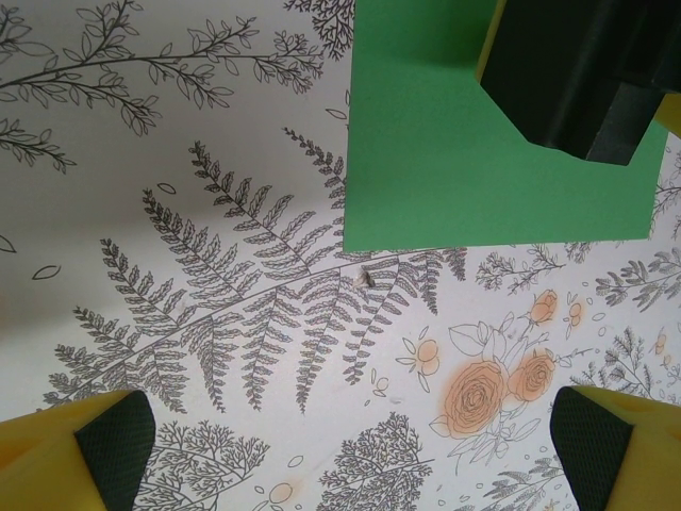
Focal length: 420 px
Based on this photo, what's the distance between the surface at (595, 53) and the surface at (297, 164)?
Roughly 3.5 inches.
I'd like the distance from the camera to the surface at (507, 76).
Roughly 5.0 inches.
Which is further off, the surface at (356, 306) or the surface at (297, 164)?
The surface at (356, 306).
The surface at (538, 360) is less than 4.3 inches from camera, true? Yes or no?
No.
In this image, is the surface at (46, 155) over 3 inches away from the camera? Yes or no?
Yes.
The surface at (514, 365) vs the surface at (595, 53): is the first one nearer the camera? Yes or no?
No.
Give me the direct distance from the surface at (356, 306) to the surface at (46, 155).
Roughly 4.2 inches.
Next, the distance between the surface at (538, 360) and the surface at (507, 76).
Roughly 5.9 inches.
